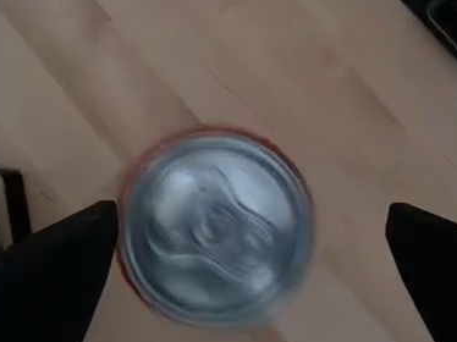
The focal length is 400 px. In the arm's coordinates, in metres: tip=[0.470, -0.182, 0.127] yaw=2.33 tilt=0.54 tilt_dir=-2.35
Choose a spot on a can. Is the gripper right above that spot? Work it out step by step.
Can: pixel (216, 209)
Spot straight below the gripper: (244, 228)
Offset right in the picture ≈ -0.016 m
Offset up in the picture ≈ 0.009 m
Picture right, in the arm's axes = (cos(yaw), sin(yaw)) = (cos(2.33), sin(2.33)) = (-0.688, 0.725)
Picture up, in the arm's axes = (-sin(yaw), cos(yaw)) = (-0.725, -0.688)
Move = offset right × picture right + offset up × picture up = -0.016 × (-0.688, 0.725) + 0.009 × (-0.725, -0.688) = (0.004, -0.018) m
Target = tip + move = (0.470, -0.182) + (0.004, -0.018) = (0.474, -0.200) m
Distance to move = √(0.004² + (-0.018)²) = 0.018 m
Lined up (within 0.02 m)? 0.018 < 0.02, so yes
